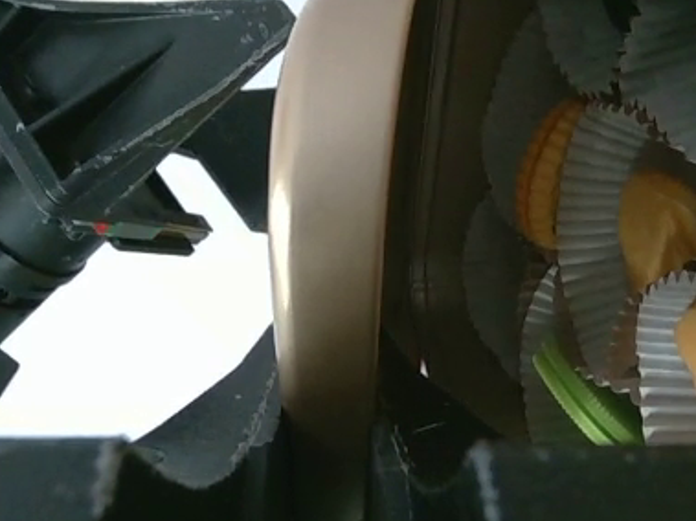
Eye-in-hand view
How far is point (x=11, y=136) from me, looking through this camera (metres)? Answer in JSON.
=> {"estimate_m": 0.198}
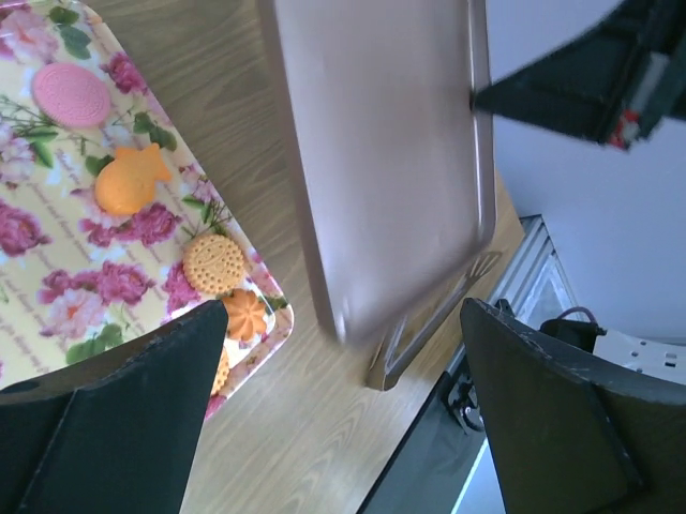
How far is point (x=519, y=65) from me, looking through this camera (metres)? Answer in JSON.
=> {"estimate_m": 0.612}
